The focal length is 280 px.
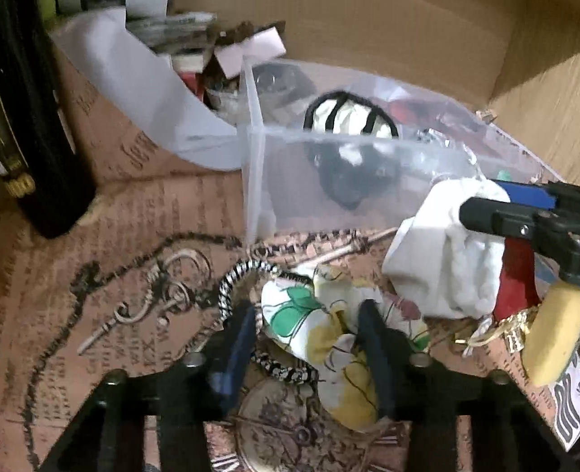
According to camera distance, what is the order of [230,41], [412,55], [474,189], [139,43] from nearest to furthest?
[474,189] < [139,43] < [230,41] < [412,55]

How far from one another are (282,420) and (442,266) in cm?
11.1

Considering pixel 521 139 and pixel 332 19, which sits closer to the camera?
pixel 332 19

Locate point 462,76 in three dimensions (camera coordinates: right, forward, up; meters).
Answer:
(0.304, 0.364, 0.290)

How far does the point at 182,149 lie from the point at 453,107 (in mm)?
308

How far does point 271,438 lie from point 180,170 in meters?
0.18

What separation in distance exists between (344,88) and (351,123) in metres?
0.06

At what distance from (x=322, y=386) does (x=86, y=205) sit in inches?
8.47

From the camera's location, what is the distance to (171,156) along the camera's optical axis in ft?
0.57

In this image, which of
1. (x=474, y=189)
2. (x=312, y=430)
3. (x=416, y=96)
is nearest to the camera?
(x=312, y=430)

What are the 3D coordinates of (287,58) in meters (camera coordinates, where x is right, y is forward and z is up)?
(-0.008, 0.321, 0.241)

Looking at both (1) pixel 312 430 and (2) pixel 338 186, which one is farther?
(2) pixel 338 186

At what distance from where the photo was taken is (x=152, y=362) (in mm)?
113

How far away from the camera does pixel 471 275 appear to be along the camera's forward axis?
12.3 centimetres

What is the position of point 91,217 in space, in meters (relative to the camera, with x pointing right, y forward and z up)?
(-0.154, 0.173, 0.014)

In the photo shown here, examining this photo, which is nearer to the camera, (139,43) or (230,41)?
(139,43)

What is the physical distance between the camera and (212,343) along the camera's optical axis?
8.7 centimetres

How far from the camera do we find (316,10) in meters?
0.27

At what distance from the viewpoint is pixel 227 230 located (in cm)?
18.1

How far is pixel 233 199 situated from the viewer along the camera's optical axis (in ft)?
0.66

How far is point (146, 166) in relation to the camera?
182 millimetres

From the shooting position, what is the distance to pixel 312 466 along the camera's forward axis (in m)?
0.09

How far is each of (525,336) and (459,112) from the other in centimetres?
25.9
